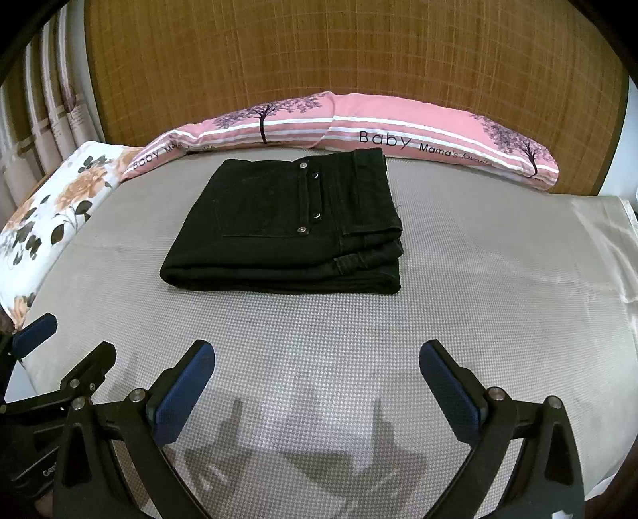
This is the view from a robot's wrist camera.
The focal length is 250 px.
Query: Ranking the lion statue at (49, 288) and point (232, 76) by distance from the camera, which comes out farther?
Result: no lion statue in view
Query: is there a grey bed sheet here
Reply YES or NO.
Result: YES
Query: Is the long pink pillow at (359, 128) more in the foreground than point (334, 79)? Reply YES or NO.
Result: YES
